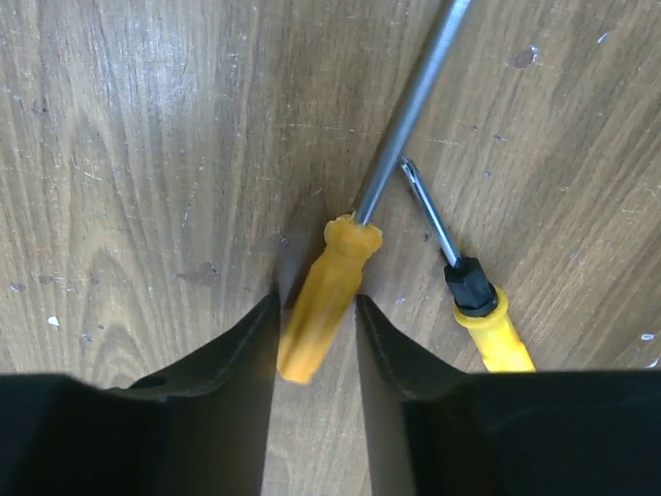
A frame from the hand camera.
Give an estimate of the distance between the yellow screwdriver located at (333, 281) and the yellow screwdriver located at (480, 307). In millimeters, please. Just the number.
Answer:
52
